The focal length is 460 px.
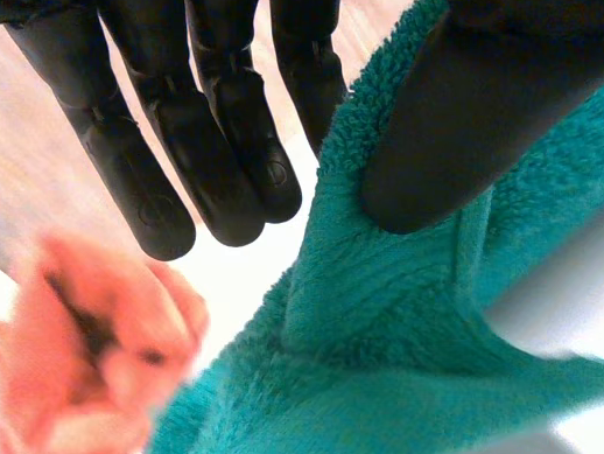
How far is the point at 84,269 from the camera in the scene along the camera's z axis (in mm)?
351

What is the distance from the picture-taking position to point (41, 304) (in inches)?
13.21

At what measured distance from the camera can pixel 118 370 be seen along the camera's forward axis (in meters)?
0.355

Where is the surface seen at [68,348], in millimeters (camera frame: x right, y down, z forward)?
(-185, 96, 349)

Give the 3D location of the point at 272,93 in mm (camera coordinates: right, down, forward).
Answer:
(-42, -183, 640)

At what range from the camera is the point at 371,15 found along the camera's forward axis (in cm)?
65.8

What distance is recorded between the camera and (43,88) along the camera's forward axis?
0.550 meters

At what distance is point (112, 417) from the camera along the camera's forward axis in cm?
30.9

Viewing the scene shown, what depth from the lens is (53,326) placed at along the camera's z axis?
339 mm

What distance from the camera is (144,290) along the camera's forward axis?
13.99 inches

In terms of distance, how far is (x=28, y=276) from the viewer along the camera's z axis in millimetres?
341

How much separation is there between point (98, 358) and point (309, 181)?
28.7cm

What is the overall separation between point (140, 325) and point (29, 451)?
12.1 centimetres

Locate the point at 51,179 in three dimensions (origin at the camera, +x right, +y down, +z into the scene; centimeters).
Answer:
(-32.2, -6.1, 57.8)

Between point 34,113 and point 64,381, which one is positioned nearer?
point 64,381

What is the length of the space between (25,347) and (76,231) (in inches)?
12.03

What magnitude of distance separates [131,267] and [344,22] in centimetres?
47.0

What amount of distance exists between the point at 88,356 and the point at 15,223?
0.302 metres

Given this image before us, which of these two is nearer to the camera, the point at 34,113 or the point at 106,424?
the point at 106,424

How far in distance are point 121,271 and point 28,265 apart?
0.071 meters
